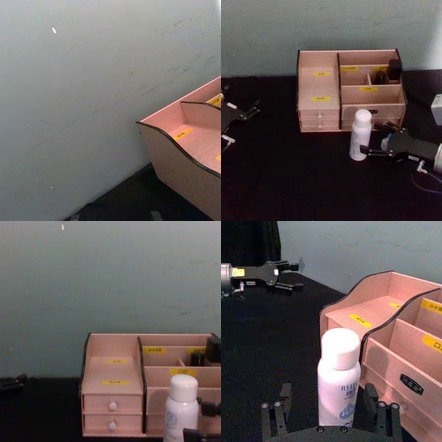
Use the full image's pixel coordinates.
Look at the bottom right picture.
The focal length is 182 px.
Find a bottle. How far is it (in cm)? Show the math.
Position in the image: (339, 377)
Edges: (317, 377), (359, 377)
Size in pixels = 359 - 317 = 42 px
Physical size ≈ 4.2 cm
Depth = focal length × physical size / size in pixels = 182 × 4.2 / 42 = 18.2 cm
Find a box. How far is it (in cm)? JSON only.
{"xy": [394, 345], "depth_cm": 29.4}
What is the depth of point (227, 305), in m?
0.578
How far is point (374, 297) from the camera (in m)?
0.395
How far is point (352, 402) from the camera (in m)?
0.195
